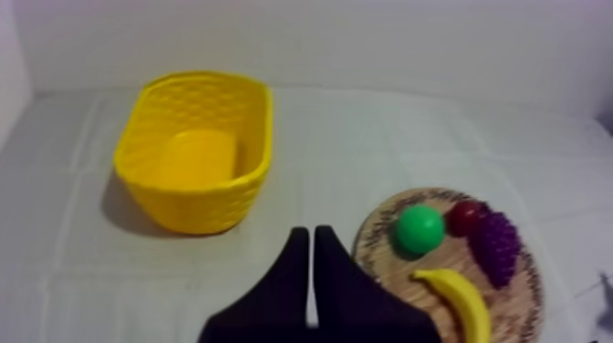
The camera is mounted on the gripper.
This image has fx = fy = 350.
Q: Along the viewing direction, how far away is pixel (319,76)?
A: 71.4 cm
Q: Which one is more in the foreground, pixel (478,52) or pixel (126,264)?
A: pixel (126,264)
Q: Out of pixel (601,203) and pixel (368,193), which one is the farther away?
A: pixel (601,203)
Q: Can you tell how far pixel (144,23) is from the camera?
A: 55.8 cm
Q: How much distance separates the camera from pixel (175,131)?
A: 54.3 cm
